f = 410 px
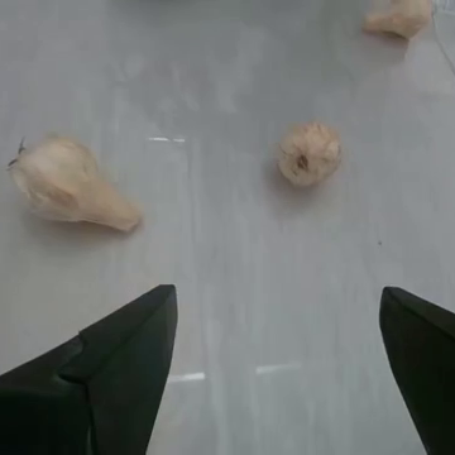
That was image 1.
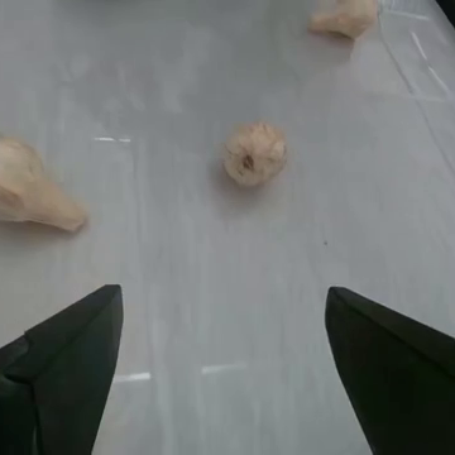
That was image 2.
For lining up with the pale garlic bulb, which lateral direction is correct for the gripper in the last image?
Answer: right
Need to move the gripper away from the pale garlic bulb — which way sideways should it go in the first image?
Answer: left
